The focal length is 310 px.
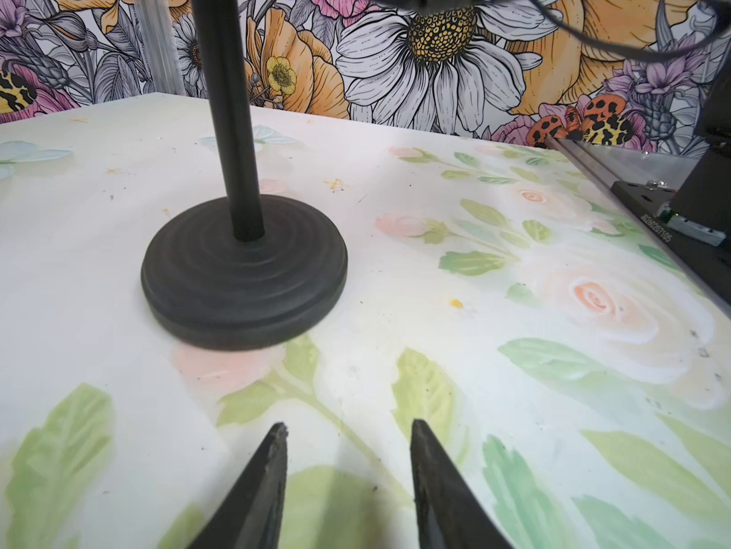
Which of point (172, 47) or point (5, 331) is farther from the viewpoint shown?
point (172, 47)

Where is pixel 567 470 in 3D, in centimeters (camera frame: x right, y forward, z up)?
(7.6, 12.1, -6.9)

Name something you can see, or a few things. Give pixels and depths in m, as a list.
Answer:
- pole (234,118): 0.140 m

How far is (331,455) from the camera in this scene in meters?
0.114

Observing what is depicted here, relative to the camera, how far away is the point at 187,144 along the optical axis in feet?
1.158

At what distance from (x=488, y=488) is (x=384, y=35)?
58.3cm

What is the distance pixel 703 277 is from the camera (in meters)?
0.236

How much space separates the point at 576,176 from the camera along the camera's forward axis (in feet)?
1.268

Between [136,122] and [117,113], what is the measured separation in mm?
53

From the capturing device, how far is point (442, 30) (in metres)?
0.480

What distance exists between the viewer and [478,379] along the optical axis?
14.8 cm

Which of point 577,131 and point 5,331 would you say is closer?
point 5,331

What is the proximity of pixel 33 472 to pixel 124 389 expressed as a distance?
0.107 feet

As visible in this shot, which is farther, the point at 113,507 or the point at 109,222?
the point at 109,222

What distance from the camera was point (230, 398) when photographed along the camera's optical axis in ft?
0.417

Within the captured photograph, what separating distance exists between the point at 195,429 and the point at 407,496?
0.081 metres

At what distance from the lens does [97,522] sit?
93 millimetres

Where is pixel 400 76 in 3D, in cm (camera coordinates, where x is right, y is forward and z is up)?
(5.9, 52.4, 31.9)
